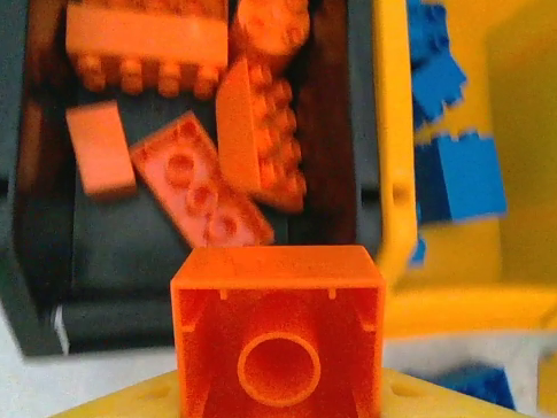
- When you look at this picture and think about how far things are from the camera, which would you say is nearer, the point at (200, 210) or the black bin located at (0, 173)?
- The black bin located at (0, 173) is the nearer one.
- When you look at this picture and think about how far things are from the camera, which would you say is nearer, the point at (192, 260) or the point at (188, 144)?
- The point at (192, 260) is the nearer one.
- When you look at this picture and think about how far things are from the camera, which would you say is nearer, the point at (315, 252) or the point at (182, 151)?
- The point at (315, 252) is the nearer one.
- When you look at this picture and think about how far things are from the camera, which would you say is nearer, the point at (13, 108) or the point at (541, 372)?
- The point at (13, 108) is the nearer one.
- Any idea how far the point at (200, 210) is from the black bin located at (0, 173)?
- About 80 mm apart.
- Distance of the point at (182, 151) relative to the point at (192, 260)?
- 120 mm
